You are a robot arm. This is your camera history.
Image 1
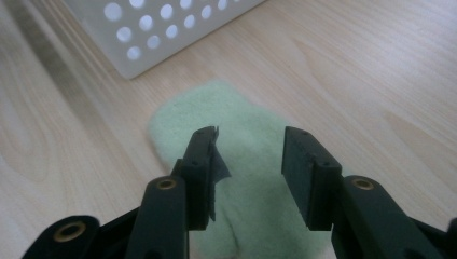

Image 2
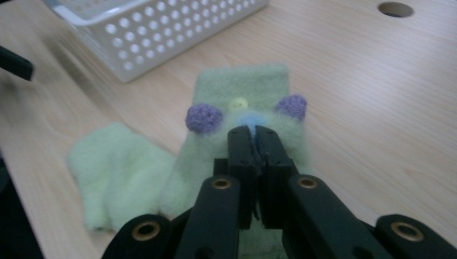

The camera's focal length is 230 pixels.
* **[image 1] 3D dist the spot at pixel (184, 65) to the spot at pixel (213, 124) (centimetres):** 6
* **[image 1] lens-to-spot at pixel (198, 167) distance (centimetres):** 7
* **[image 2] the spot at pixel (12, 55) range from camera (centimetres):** 26
